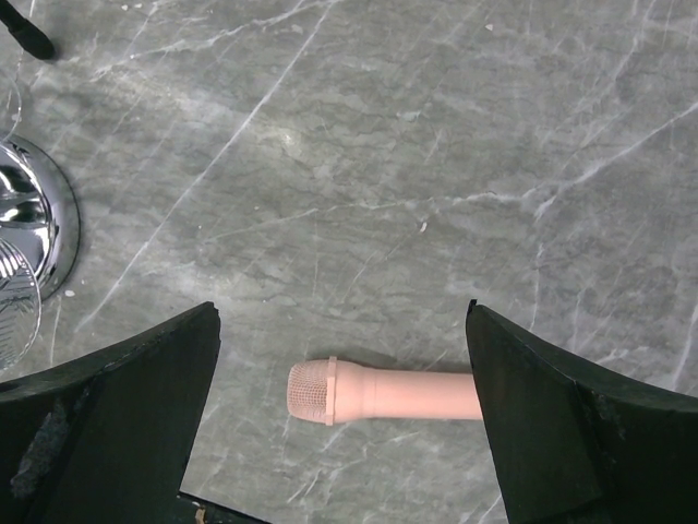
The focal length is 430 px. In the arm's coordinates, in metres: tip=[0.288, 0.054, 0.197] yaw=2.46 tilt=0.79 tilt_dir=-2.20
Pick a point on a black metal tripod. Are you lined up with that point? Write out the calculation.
Black metal tripod: pixel (35, 43)
Where the gripper would land, going straight down: (365, 263)
Gap right in the picture ≈ -0.240 m
Gap up in the picture ≈ 0.163 m
Picture right, in the arm's axes = (cos(yaw), sin(yaw)) = (cos(2.46), sin(2.46)) = (-0.777, 0.630)
Picture up, in the arm's axes = (-sin(yaw), cos(yaw)) = (-0.630, -0.777)
Move = gap right × picture right + gap up × picture up = -0.240 × (-0.777, 0.630) + 0.163 × (-0.630, -0.777) = (0.084, -0.278) m
Goal = tip + move = (0.288, 0.054) + (0.084, -0.278) = (0.372, -0.224) m
Distance to move = √(0.084² + (-0.278)²) = 0.290 m
Lined up (within 0.02 m)? 0.290 ≥ 0.02, so no
